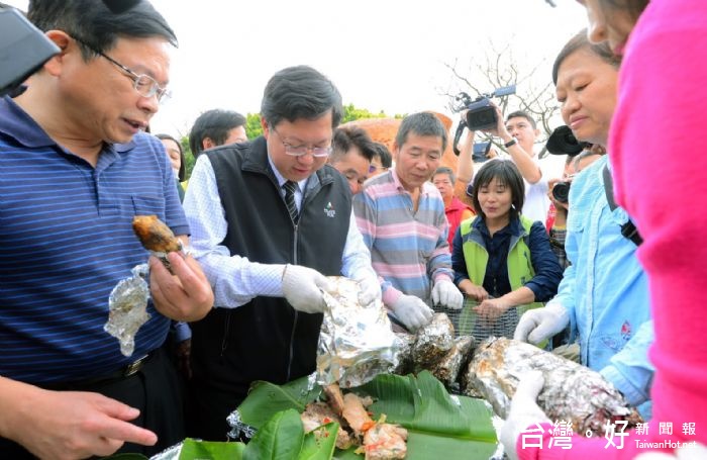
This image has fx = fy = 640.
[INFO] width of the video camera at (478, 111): 0.7 feet
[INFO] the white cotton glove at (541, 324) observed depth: 4.8 feet
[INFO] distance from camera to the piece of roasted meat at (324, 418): 4.0 feet
